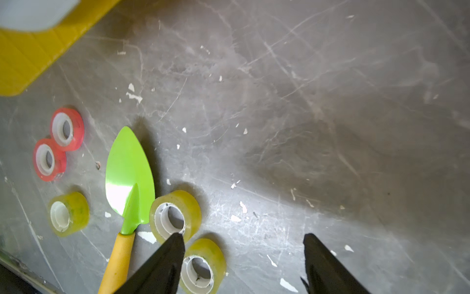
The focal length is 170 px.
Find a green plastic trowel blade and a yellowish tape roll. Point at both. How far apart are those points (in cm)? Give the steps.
Green plastic trowel blade: at (129, 180), depth ≈ 18.9 cm
Yellowish tape roll: at (67, 207), depth ≈ 20.2 cm
Difference in the image plane ≈ 9.1 cm
Depth difference = 20.2 − 18.9 = 1.3 cm
Distance = √(difference in the image plane² + depth difference²) = √(9.1² + 1.3²) = 9.2 cm
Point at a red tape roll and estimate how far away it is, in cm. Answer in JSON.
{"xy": [64, 115], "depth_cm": 21.0}
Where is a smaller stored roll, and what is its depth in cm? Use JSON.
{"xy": [203, 255], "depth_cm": 15.2}
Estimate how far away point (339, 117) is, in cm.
13.2
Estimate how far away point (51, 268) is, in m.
0.244
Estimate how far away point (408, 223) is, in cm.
12.2
